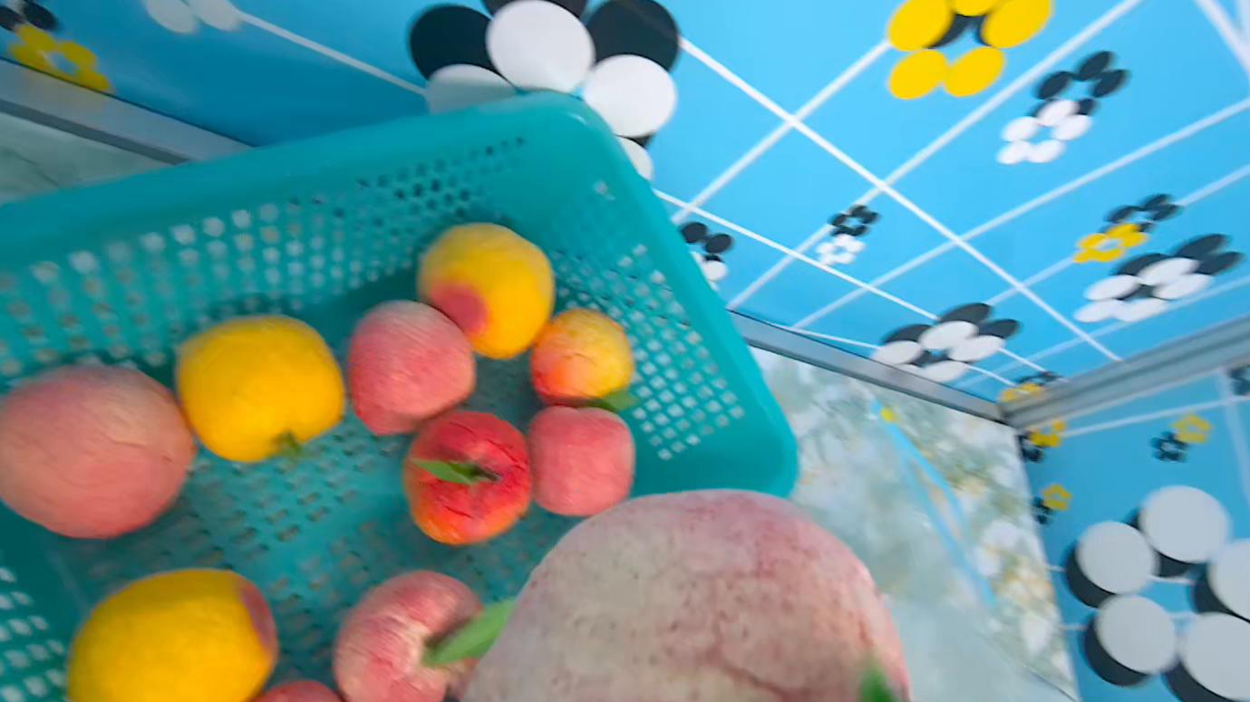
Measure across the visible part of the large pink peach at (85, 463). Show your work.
Actual size ≈ 6.4 cm
Opposite edges: (85, 366), (85, 537)
Size in the image = 537 − 366 = 171 px
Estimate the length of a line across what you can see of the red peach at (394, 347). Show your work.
Actual size ≈ 6.3 cm
Opposite edges: (372, 310), (435, 415)
Size in the image = √((435 − 372)² + (415 − 310)²) = 122 px
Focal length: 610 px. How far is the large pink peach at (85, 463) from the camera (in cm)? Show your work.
Distance from the camera = focal length × actual size ÷ size in the image = 610 × 6.4 ÷ 171 = 22.8 cm
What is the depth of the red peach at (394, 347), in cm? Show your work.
Distance from the camera = focal length × actual size ÷ size in the image = 610 × 6.3 ÷ 122 = 31.5 cm
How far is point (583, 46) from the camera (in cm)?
32.3
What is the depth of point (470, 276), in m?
0.341
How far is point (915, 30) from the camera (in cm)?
33.0
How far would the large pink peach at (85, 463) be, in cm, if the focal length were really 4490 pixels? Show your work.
Distance from the camera = focal length × actual size ÷ size in the image = 4490 × 6.4 ÷ 171 = 168.0 cm
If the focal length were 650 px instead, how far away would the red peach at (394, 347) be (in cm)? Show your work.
Distance from the camera = focal length × actual size ÷ size in the image = 650 × 6.3 ÷ 122 = 33.6 cm
